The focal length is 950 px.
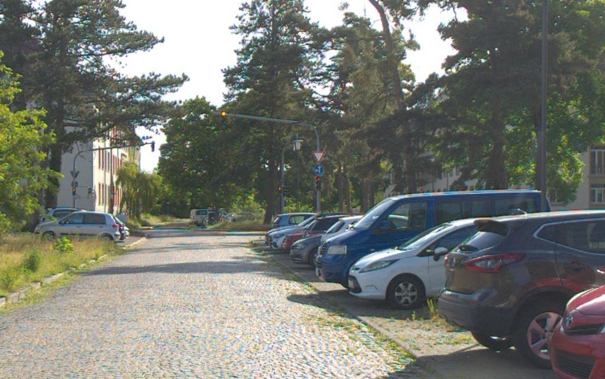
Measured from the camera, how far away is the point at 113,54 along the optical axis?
62.4m

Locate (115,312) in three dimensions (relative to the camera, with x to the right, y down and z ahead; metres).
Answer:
(-2.90, 1.82, 14.61)

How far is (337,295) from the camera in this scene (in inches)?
747

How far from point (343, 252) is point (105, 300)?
4.97m

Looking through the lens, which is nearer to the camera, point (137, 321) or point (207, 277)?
point (137, 321)

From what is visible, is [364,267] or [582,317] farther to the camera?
[364,267]

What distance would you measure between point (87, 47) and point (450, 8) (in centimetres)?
2606

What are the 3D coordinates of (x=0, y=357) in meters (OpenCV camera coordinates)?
(-3.23, 1.71, 9.96)

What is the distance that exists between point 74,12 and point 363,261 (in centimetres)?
4784

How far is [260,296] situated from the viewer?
17.8 metres

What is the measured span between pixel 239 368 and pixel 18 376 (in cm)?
212

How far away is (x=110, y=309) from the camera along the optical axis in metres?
15.1

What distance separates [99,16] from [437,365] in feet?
176

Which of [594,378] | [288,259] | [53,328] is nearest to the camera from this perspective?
[594,378]

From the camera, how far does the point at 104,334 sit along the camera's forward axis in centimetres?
1177

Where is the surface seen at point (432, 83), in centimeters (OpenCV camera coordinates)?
(597, -466, 4503)

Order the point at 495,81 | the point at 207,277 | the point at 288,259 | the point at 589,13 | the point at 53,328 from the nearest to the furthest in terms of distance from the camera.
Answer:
1. the point at 53,328
2. the point at 207,277
3. the point at 288,259
4. the point at 495,81
5. the point at 589,13

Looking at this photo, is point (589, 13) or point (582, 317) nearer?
point (582, 317)

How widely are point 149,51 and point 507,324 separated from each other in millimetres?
54847

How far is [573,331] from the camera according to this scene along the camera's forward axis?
835 centimetres

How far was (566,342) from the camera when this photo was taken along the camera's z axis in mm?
8450

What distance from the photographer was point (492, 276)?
1027 centimetres

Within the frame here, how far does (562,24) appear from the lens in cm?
5335
